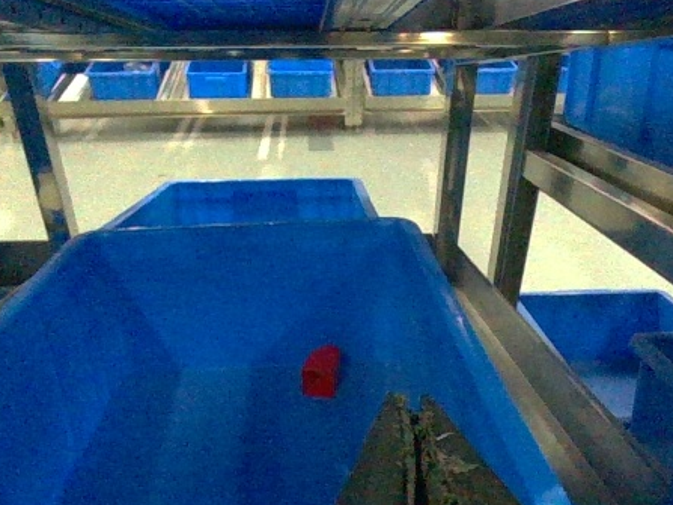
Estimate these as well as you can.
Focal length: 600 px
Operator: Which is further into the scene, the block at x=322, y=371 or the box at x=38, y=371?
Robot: block
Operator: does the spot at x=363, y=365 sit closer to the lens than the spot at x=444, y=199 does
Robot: Yes
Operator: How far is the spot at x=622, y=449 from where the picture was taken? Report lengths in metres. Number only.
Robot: 0.490
